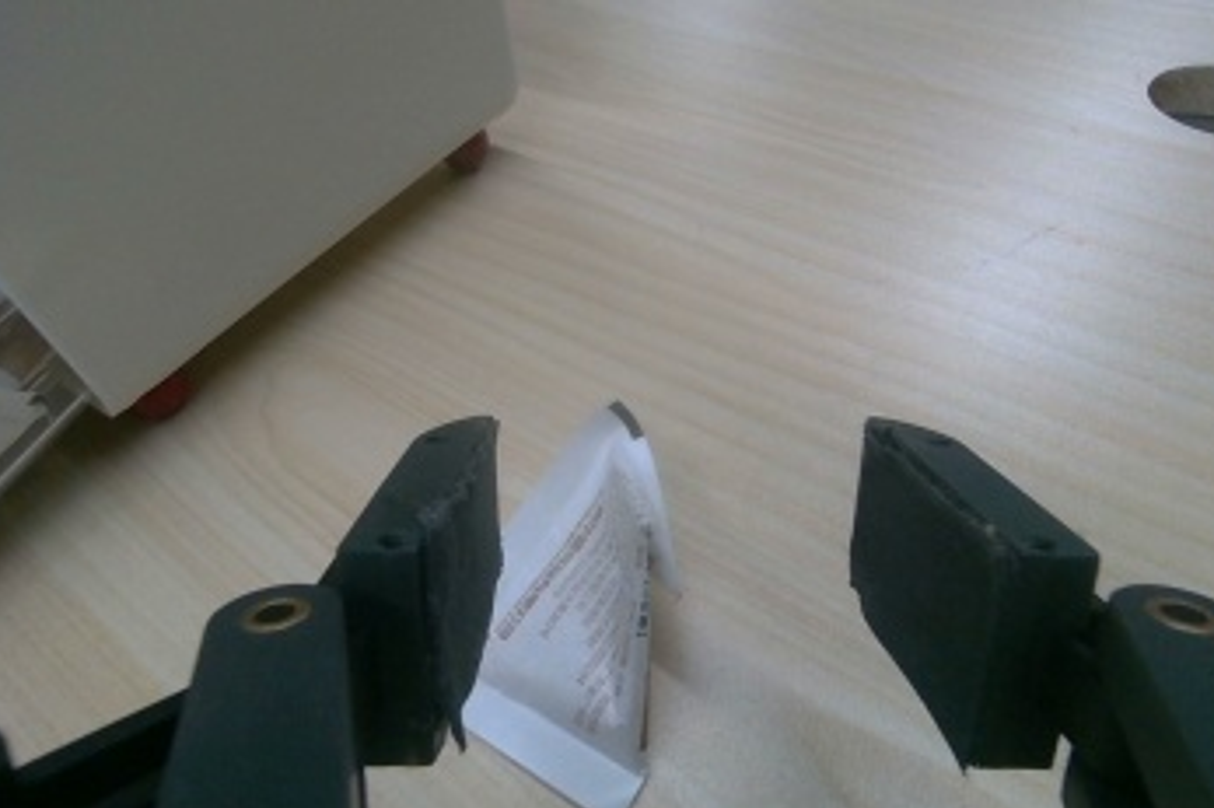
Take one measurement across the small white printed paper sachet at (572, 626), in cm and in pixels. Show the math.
Real span ~ 7.4 cm
Opposite edges: (549, 787), (604, 406)
Span in the image = sqrt((604 - 549)**2 + (787 - 406)**2) = 385 px
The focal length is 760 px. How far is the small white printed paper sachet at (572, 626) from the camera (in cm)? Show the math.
Distance from the camera = focal length * real span / span in the image = 760 * 7.4 / 385 = 14.6 cm
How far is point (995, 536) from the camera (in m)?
0.072
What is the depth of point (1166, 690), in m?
0.057
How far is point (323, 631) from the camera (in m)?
0.063
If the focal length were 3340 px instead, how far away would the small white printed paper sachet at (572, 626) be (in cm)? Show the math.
Distance from the camera = focal length * real span / span in the image = 3340 * 7.4 / 385 = 64.2 cm
